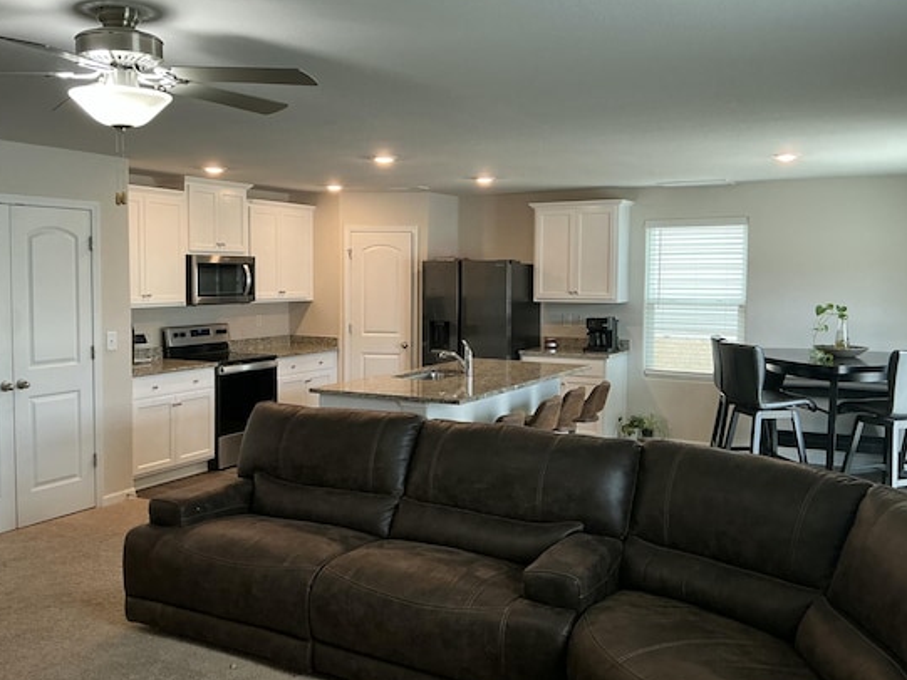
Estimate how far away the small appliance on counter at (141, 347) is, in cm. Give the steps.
Endpoints: (135, 328), (135, 365)
True size: about 29.2 cm
Size in pixels = 365 - 328 = 37 px
Focal length: about 840 px
Distance = focal length * true size / size in pixels = 840 * 29.2 / 37 = 662.9 cm
